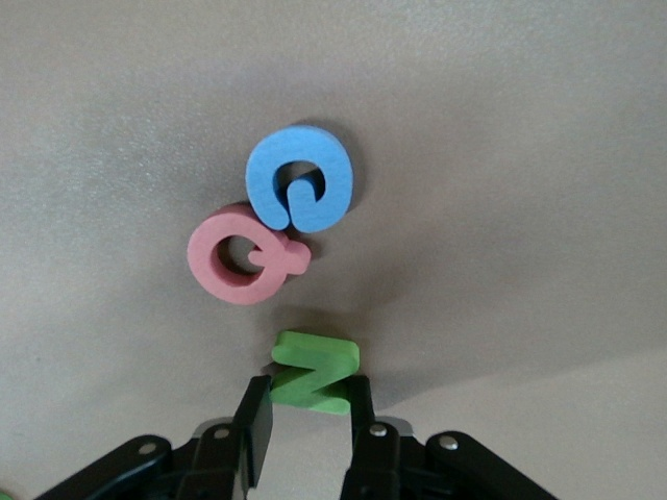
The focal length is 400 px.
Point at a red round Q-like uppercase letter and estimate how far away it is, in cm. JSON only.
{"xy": [281, 255], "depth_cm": 12.8}
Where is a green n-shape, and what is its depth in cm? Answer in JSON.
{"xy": [320, 361], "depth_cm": 14.6}
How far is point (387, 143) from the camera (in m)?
0.118
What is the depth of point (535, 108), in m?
0.110
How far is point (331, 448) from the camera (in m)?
0.174
